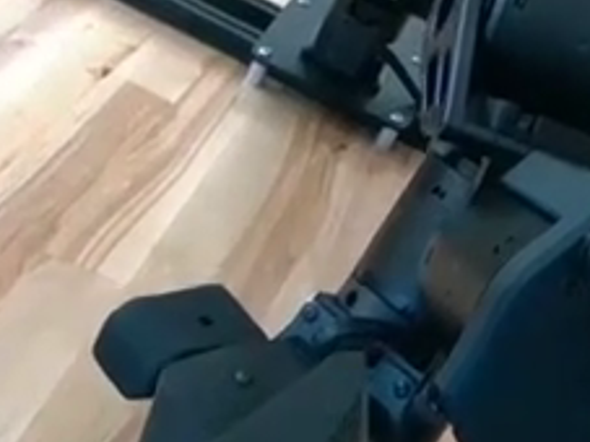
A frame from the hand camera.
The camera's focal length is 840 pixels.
lens-to-spot at (196, 126) distance (centimeters):
58
farther of the spot at (479, 360) and the spot at (152, 217):
spot at (152, 217)
depth reading for the spot at (318, 373) (centimeters):
10
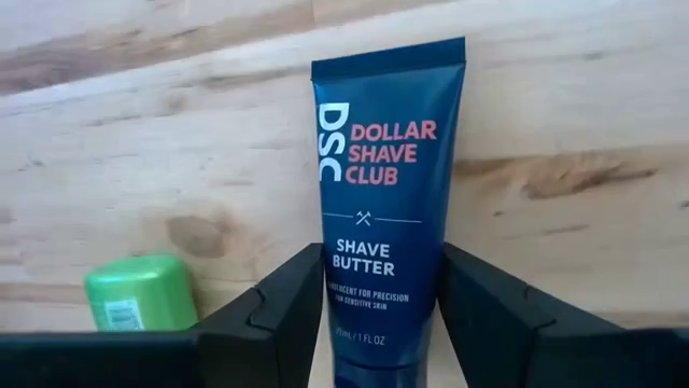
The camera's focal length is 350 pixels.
lens-to-green tube at (137, 293) distance (centimeters):
12
depth reading for the navy shave butter tube at (384, 194) (centimeters):
9
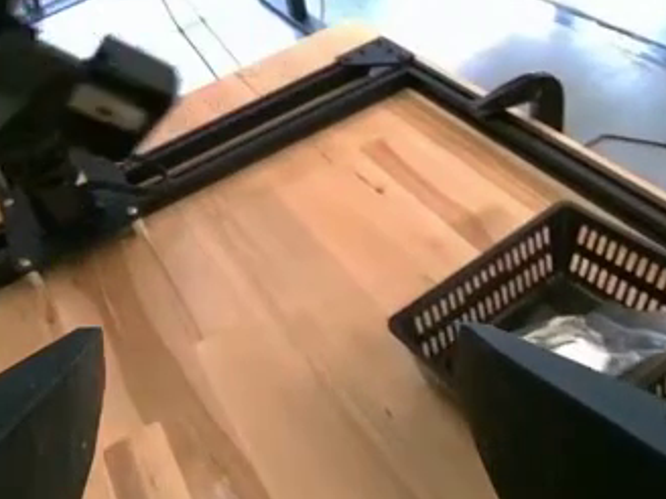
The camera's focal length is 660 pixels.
lens-to-spot at (39, 327) distance (centimeters):
53
depth reading for the spot at (520, 390) (centimeters):
9
